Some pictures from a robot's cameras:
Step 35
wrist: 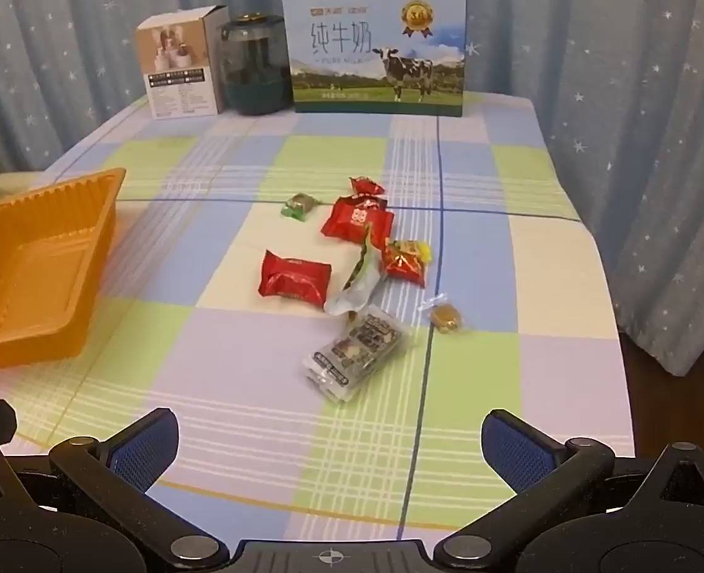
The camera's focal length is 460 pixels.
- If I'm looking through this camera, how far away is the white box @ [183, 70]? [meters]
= 0.702
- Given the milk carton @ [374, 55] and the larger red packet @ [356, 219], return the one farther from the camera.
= milk carton
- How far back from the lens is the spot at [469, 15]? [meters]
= 0.758
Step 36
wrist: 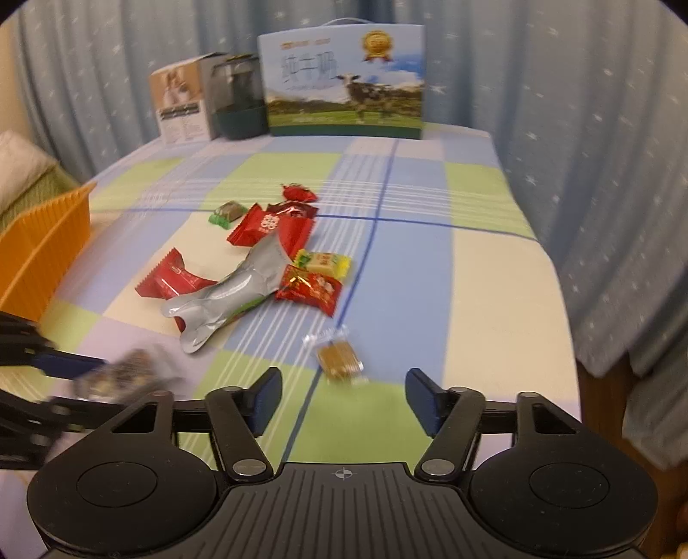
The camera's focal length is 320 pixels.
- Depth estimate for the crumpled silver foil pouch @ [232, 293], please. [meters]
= 0.223
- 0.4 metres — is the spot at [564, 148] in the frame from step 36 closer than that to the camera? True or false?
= false
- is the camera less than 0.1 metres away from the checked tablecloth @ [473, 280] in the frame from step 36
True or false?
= false
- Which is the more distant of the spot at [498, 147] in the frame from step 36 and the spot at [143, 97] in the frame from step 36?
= spot at [143, 97] in the frame from step 36
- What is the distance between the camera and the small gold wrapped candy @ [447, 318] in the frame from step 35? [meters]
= 0.388
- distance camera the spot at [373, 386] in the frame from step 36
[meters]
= 0.190
